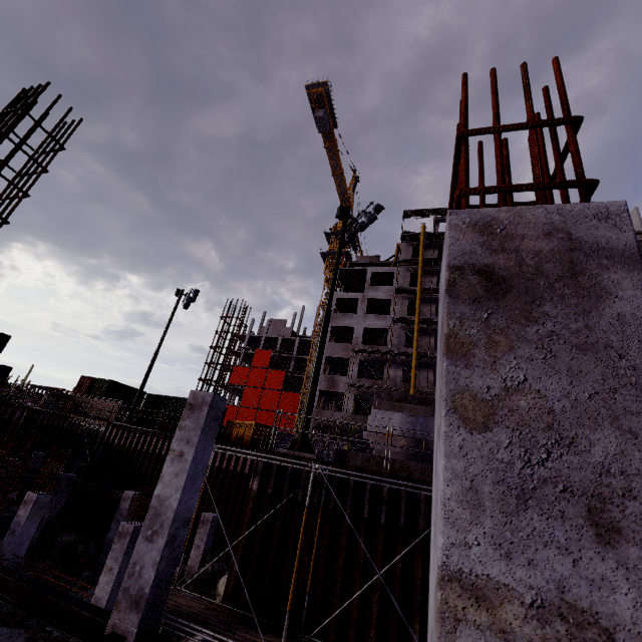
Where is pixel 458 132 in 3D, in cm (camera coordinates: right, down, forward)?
(69, -94, 160)

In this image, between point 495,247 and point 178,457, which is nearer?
point 495,247

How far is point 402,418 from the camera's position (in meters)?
13.1

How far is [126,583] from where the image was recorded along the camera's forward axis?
5719 millimetres

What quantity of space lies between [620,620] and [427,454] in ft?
42.5

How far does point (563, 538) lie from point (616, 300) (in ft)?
2.39

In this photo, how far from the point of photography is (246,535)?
962 centimetres

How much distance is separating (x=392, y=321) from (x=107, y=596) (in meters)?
30.7

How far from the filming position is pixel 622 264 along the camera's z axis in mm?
1065

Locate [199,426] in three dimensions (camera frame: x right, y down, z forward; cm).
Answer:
(-255, 222, 673)

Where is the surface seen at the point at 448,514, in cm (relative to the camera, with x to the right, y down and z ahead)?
(35, 53, 89)

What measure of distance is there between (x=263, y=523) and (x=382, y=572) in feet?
11.9

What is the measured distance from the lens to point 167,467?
650 centimetres

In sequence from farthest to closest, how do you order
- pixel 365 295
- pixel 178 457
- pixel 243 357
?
pixel 243 357, pixel 365 295, pixel 178 457

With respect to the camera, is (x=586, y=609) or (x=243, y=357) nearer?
(x=586, y=609)

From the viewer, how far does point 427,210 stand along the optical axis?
137ft

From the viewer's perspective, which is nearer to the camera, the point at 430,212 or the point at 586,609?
the point at 586,609

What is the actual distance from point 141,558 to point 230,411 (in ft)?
195

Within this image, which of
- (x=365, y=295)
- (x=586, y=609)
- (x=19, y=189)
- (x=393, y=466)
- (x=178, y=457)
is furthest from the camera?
(x=365, y=295)

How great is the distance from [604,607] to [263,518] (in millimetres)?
10701

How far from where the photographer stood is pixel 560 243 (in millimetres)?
1155

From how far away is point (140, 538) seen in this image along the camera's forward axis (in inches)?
237

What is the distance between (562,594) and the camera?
76 cm
